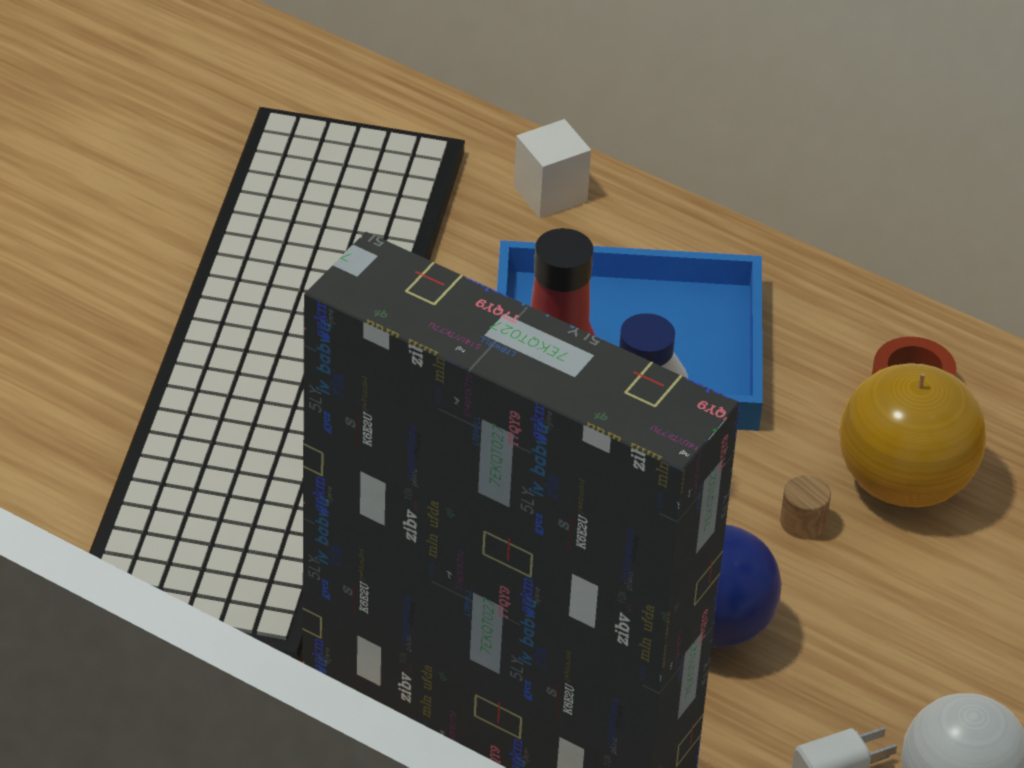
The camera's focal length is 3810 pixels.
between the box located at (507, 519) and the block located at (552, 168) which is further from camera
the block
Please verify whether the lens is less than 10 ft from the point at (163, 424).
yep
Let me check the distance from the cylinder located at (805, 507) to the keyboard located at (244, 366). (Unit: feet)
approx. 1.1 ft
